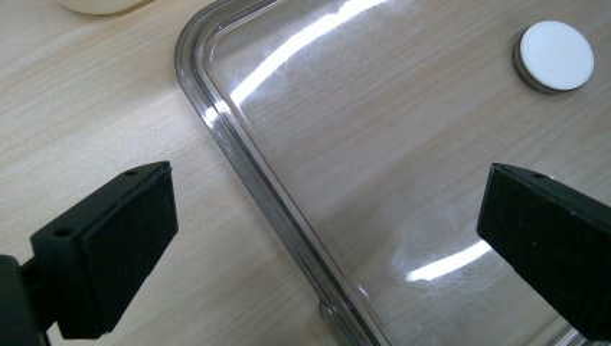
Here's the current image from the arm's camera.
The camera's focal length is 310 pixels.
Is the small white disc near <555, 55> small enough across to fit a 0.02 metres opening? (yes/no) No.
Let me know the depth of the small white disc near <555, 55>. 14.5 centimetres.
